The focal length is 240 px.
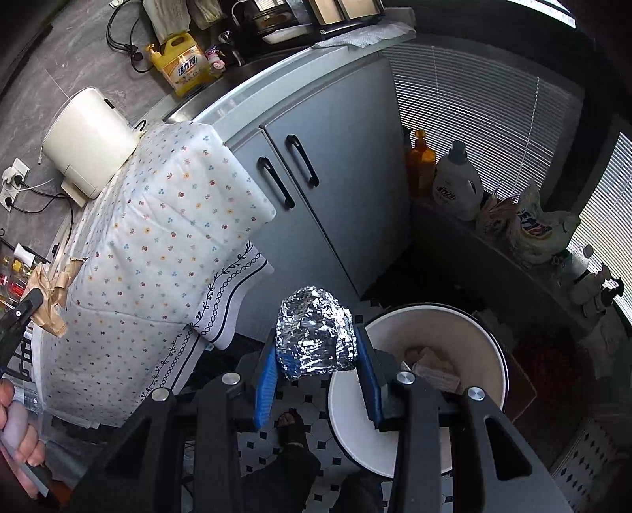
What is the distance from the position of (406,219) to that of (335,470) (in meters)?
1.04

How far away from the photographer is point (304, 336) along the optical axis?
0.321 feet

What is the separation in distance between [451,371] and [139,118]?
3.619ft

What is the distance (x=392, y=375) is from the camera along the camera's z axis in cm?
8.0

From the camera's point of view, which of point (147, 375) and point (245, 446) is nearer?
point (147, 375)

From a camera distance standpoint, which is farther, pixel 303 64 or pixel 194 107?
pixel 194 107

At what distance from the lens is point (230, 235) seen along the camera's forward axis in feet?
1.16

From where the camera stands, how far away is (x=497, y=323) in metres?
0.79

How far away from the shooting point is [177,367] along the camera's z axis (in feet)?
1.43

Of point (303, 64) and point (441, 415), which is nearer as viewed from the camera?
point (441, 415)

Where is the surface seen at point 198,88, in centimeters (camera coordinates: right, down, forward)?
(-33.2, -51.6, 48.2)

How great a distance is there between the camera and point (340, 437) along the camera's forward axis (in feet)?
0.85

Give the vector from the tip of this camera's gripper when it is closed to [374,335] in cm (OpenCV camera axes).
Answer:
(8.2, 5.5, 19.9)

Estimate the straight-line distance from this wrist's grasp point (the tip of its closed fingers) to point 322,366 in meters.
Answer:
0.03

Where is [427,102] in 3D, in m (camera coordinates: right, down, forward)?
(0.310, -0.468, 0.504)

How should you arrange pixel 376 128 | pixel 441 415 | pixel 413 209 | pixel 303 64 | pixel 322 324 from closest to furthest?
1. pixel 441 415
2. pixel 322 324
3. pixel 303 64
4. pixel 376 128
5. pixel 413 209

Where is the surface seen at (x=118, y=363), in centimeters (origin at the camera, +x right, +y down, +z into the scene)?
(-36.2, 17.0, 30.9)

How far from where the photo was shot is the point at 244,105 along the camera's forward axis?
26.1cm

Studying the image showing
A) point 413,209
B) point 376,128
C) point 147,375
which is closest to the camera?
point 147,375

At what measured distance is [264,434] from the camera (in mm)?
910

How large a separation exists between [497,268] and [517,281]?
0.275ft

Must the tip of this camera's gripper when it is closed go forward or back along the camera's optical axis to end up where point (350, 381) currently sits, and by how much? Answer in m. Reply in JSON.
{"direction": "forward", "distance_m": 0.206}

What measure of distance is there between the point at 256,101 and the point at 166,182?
16.3cm

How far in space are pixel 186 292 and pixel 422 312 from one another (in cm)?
34.8

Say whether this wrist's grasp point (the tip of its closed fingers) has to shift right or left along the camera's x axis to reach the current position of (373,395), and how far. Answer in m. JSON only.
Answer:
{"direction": "right", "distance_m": 0.018}

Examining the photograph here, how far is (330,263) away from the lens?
0.66 metres

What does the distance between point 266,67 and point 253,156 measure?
35.3 cm
